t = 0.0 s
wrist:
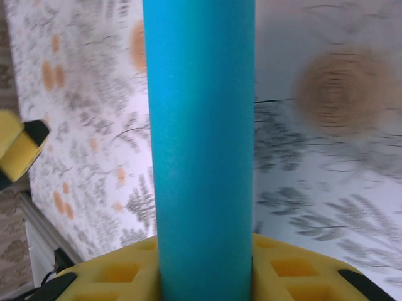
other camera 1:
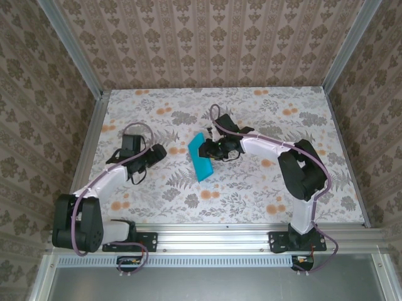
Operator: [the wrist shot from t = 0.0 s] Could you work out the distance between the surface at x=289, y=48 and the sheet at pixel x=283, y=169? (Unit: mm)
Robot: 66 mm.
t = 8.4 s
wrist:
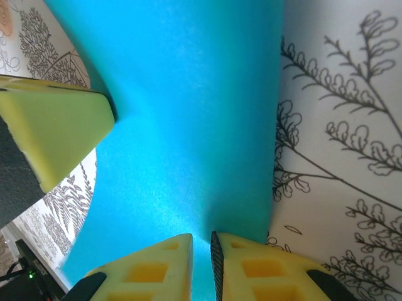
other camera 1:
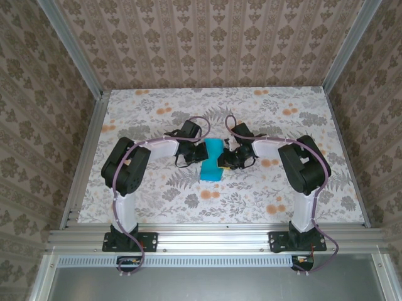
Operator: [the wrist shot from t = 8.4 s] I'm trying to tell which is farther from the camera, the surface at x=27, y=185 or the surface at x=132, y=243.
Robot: The surface at x=132, y=243.
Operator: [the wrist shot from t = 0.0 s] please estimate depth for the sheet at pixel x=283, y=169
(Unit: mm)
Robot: 141 mm.
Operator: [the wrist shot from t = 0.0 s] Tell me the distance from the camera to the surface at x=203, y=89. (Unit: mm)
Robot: 55 mm.
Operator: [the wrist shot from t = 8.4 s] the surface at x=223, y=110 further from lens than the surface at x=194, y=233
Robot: No.
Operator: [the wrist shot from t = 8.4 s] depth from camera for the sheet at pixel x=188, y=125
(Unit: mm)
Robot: 80 mm.
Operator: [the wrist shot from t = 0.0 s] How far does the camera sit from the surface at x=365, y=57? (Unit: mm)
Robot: 106 mm.
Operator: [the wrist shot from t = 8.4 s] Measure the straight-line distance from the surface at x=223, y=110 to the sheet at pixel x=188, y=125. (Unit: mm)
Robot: 16 mm.
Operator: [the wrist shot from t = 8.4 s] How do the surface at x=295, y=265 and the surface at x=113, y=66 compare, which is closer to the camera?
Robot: The surface at x=295, y=265.
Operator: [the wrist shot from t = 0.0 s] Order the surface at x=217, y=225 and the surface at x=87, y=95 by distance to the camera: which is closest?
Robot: The surface at x=217, y=225.
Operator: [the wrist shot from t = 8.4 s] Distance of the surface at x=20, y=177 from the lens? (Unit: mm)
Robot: 78 mm.
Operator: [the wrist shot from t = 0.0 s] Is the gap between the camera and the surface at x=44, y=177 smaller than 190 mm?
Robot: No.
